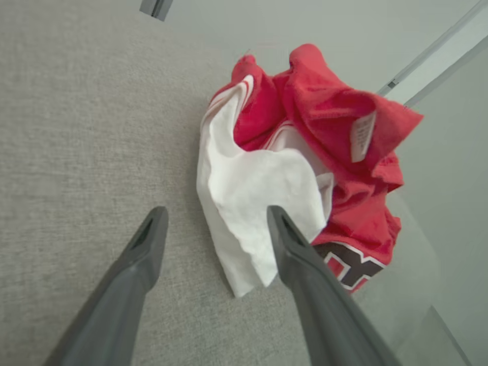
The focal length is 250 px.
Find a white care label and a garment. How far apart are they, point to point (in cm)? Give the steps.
White care label: at (363, 125), depth ≈ 13.0 cm
Garment: at (247, 179), depth ≈ 13.6 cm
Gap in the image plane ≈ 6.7 cm
Depth gap = 13.6 − 13.0 = 0.6 cm
Straight-line distance = √(gap in the image plane² + depth gap²) = √(6.7² + 0.6²) = 6.7 cm
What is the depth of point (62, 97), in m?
0.149
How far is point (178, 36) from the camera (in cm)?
32.4
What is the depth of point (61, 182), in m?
0.122
